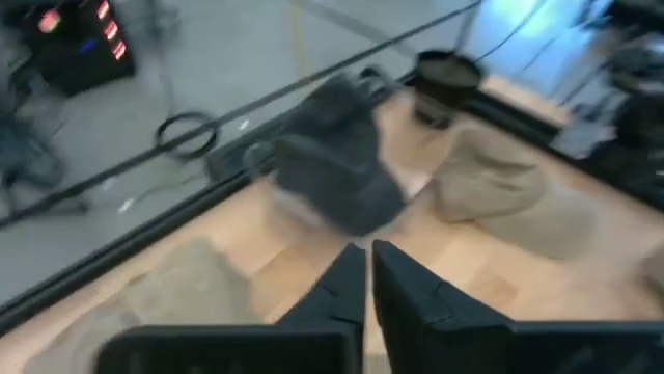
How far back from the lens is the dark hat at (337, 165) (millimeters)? about 356 mm
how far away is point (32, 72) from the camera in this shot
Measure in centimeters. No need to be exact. about 185 cm
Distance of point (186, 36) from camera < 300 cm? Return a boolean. true
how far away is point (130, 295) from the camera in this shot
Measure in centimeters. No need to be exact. about 35 cm
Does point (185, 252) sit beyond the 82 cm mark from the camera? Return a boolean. false
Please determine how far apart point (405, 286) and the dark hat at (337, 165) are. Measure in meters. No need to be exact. about 0.29 m
